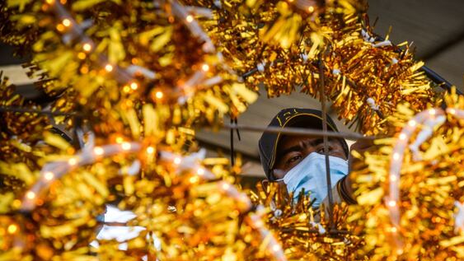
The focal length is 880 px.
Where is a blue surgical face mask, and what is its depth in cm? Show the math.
Pixel: (315, 176)
Endpoints: (287, 188), (347, 163)
Apparent size = sqrt((347 - 287)^2 + (188 - 163)^2) = 65 px
Real size: about 16.5 cm
Depth = focal length * real size / apparent size = 880 * 16.5 / 65 = 223.4 cm
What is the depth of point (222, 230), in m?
1.43
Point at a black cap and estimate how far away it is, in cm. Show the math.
Pixel: (290, 123)
Endpoints: (259, 153), (321, 112)
Apparent size = sqrt((321 - 259)^2 + (153 - 112)^2) = 74 px
Real size: about 20.1 cm
Depth = focal length * real size / apparent size = 880 * 20.1 / 74 = 239.0 cm
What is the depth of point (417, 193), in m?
1.48
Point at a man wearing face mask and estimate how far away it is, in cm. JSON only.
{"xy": [313, 182], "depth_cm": 220.6}
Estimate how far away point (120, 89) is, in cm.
140.9
